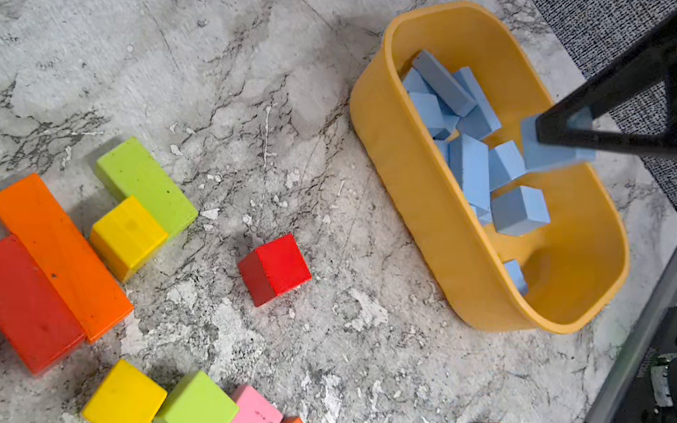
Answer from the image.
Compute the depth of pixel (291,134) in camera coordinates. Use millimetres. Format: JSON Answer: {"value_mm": 344}
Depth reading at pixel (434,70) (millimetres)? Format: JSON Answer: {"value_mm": 416}
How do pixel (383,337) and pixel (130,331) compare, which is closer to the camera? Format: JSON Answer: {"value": "pixel (130,331)"}
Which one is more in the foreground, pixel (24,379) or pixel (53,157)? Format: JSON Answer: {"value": "pixel (24,379)"}
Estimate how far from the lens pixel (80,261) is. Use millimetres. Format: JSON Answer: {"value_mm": 213}
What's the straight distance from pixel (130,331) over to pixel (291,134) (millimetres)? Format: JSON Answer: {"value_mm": 179}
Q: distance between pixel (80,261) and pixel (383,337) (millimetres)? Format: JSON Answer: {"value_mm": 205}
